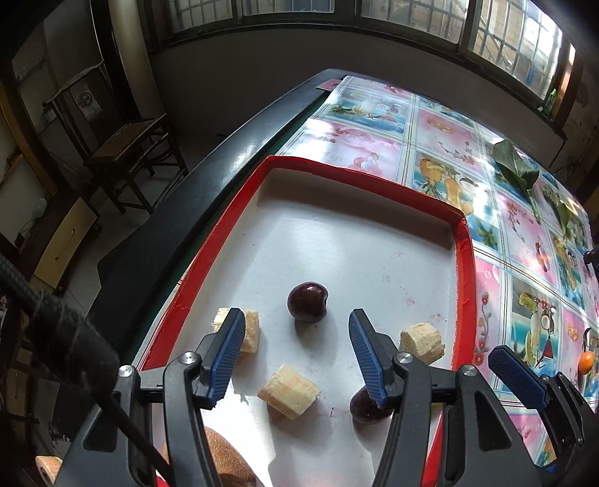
The range from the camera to point 312,328 is 15.7 centimeters.
distance from point 199,90 to point 428,339 is roughly 173.7 centimeters
Of point 163,120 and point 199,90, the one nearer the lens is point 163,120.
Along the camera's viewing axis, point 428,339 is 12.2 centimeters out.
The distance between the lens and point 296,79 is 100.5 centimeters.
The distance between the lens and point 229,287 is 17.3 centimeters.
